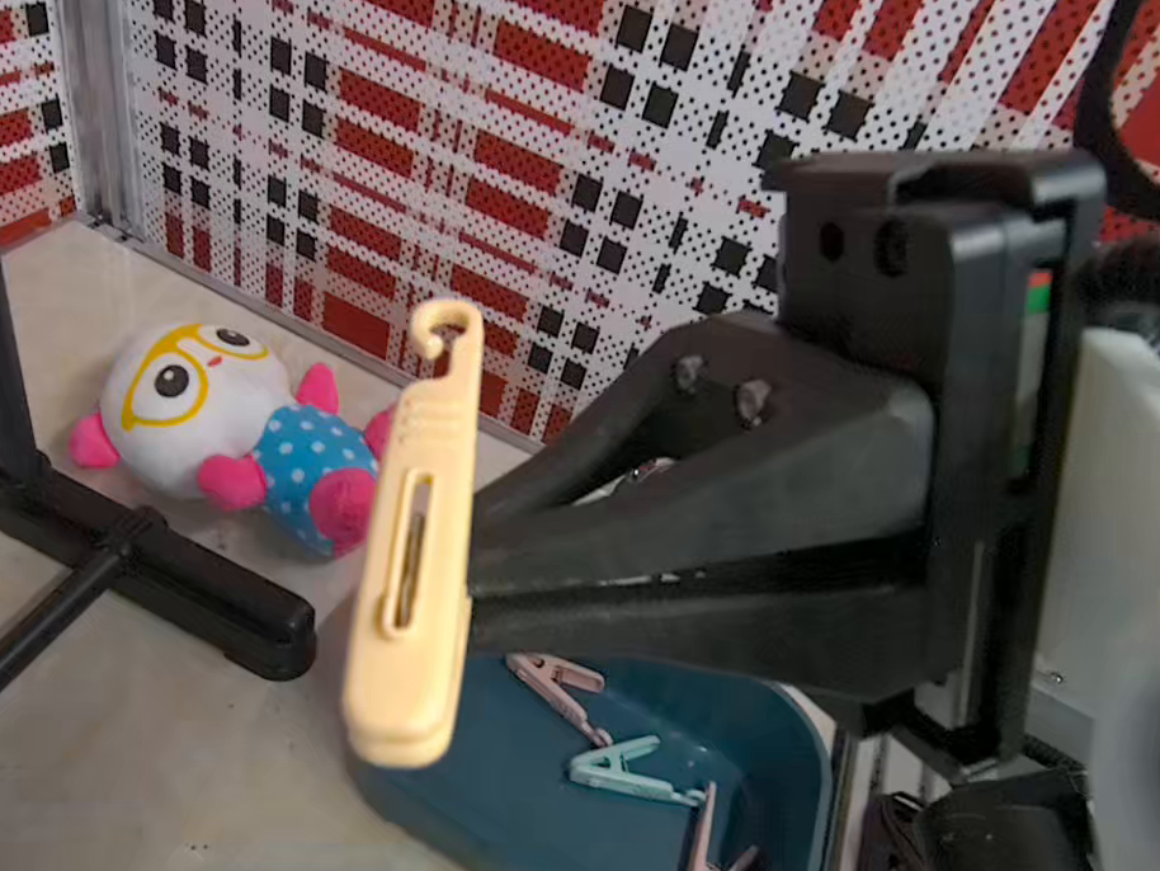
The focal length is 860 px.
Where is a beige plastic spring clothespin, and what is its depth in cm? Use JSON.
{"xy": [411, 597], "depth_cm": 11.1}
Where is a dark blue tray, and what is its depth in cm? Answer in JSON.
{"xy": [759, 756], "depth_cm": 48.9}
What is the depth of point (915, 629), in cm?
13.7
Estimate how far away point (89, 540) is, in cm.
48.9
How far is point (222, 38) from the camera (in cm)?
66.3
